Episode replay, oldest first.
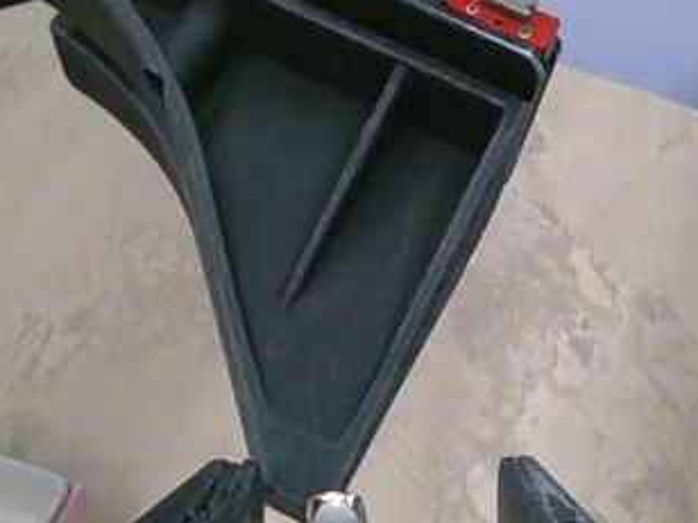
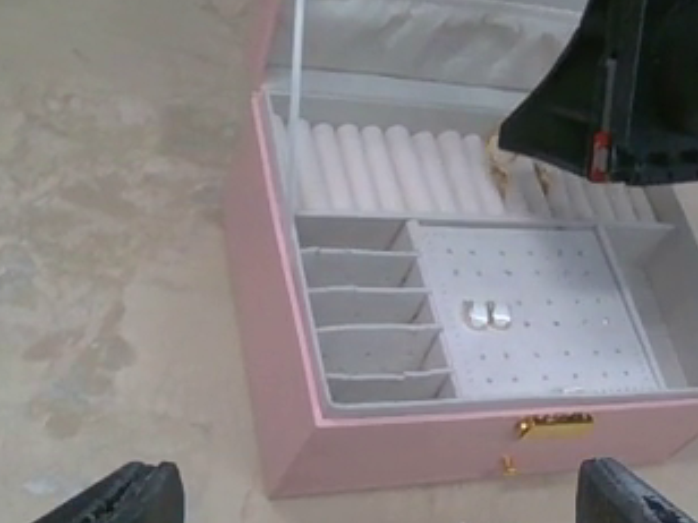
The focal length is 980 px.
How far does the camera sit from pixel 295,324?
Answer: 0.400 m
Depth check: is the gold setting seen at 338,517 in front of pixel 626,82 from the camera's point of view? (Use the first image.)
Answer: yes
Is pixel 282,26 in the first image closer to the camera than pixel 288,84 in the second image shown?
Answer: yes
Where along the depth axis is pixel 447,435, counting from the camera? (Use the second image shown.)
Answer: 0.412 m
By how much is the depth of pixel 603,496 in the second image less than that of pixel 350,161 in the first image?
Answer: 0.050 m
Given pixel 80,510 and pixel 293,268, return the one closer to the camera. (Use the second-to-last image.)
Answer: pixel 293,268
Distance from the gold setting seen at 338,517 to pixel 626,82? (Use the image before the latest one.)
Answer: 0.697 m
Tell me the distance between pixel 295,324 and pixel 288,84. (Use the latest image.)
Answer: 0.130 m
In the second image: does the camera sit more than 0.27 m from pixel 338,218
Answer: yes
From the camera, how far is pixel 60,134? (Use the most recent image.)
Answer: 0.515 m
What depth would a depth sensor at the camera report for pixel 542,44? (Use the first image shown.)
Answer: 0.168 m
